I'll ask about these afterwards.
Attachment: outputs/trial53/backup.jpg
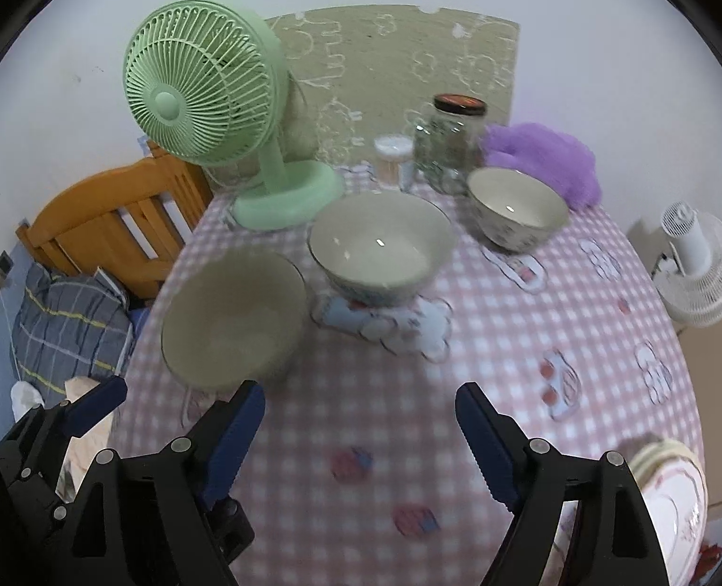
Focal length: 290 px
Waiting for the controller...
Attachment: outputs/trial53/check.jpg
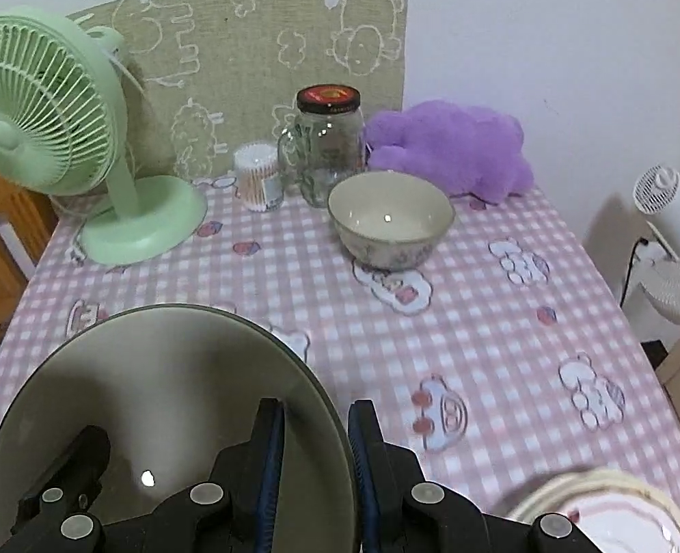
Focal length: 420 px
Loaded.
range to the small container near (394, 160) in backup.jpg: 360 mm
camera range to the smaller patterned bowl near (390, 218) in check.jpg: 458 mm
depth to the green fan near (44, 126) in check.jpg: 273 mm
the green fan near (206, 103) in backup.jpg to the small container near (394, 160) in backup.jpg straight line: 247 mm
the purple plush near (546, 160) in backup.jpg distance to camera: 338 mm
